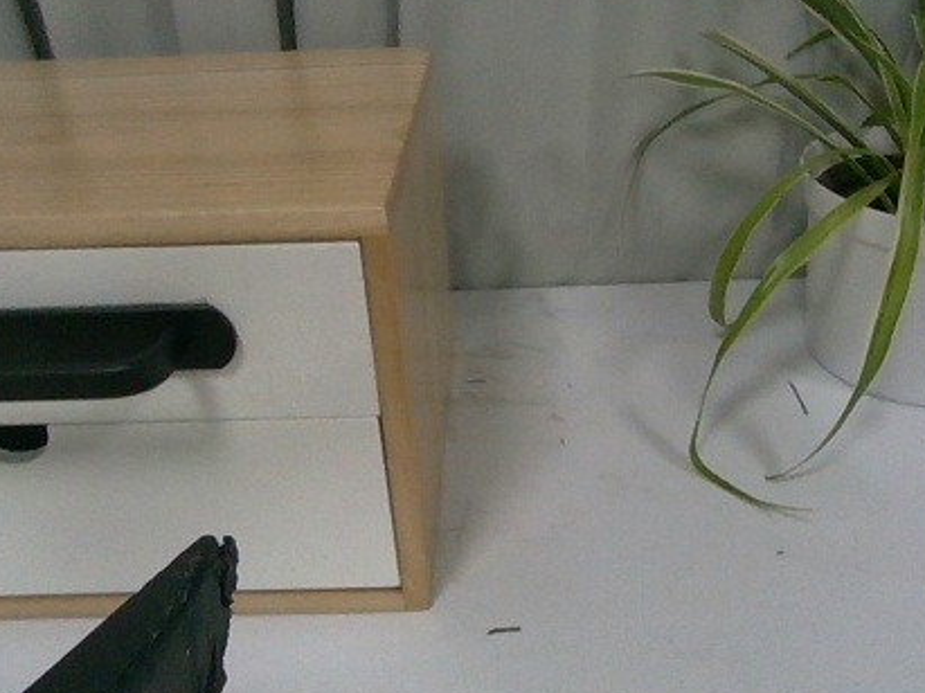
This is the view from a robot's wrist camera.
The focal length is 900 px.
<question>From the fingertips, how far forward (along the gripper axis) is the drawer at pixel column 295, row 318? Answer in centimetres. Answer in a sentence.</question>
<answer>The along-axis distance from the fingertips to the drawer at pixel column 295, row 318 works out to 22.4 cm.</answer>
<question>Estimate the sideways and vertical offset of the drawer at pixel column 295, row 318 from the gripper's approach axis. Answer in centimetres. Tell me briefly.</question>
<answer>It's 8.2 cm to the left and 9.5 cm down.</answer>
